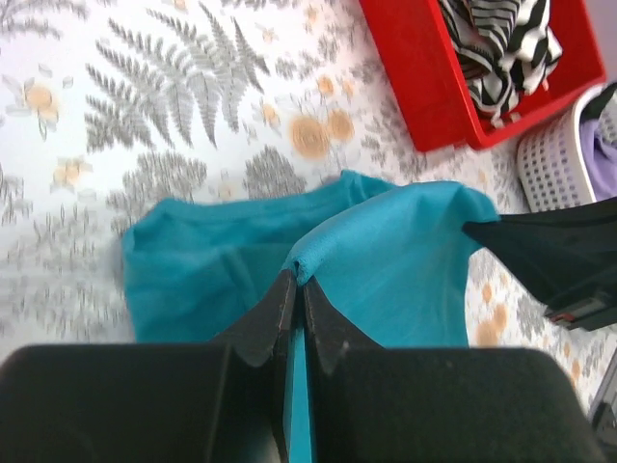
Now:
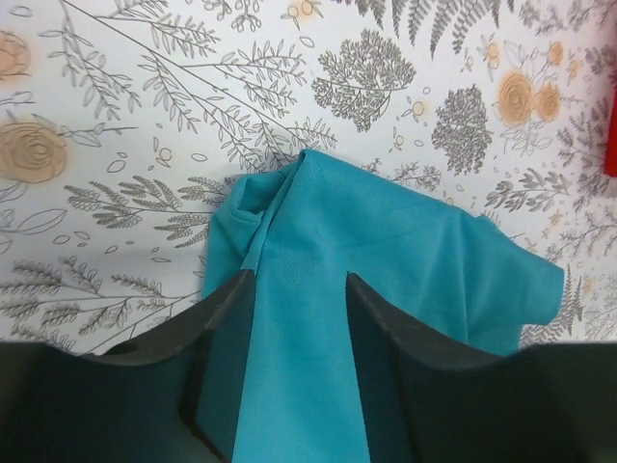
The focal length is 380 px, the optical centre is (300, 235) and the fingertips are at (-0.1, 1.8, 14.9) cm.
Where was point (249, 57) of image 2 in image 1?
[35, 237]
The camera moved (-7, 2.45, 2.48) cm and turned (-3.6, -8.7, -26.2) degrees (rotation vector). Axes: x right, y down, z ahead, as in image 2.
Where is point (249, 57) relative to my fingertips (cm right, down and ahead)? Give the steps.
In image 1: (35, 237)
Lens distortion: small
With the camera's turn undone = (35, 237) rotated by (3.6, 8.7, 26.2) degrees = (138, 118)
Disparity in x = 138 - 249 = -111 px
Pixels from centre = 138 - 300 = -162 px
Depth = (focal length × move right - pixels from centre × move ahead) / disparity = (380 × (-7) - (-162) × 2.48) / (-111) = (-2660 - (-401.76)) / (-111) = -2258.24 / (-111) = 20.3 cm
Right of the camera = (x - centre x) × depth / focal length = (249 - 300) × 20.3 / 380 = -2.7 cm
Down from the camera = (y - centre y) × depth / focal length = (57 - 235) × 20.3 / 380 = -9.5 cm
From the fingertips = (right, down, depth) - fingertips = (-2.7, -9.5, 20.3) - (-0.1, 1.8, 14.9) = (-2.6, -11.3, 5.4) cm
Between the fingers? no
